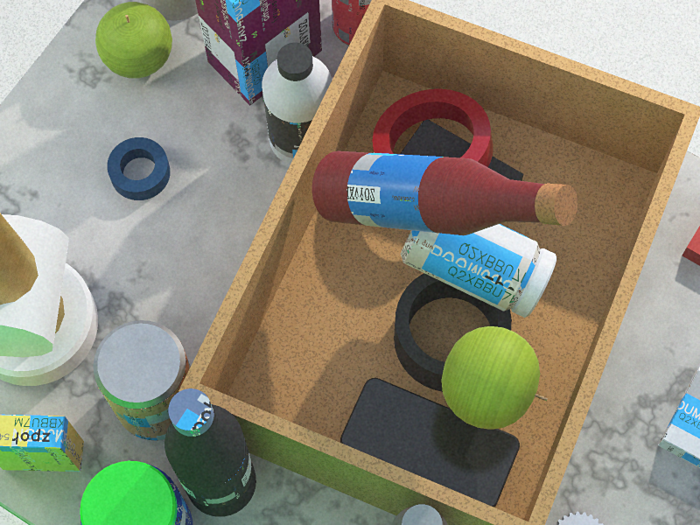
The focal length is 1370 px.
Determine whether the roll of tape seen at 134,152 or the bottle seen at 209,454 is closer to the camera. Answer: bottle
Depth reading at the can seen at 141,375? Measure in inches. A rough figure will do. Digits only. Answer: 43
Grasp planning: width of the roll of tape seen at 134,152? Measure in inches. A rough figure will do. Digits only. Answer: 2
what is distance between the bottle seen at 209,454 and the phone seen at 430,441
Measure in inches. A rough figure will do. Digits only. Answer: 9
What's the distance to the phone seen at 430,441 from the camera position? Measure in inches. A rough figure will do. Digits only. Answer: 46
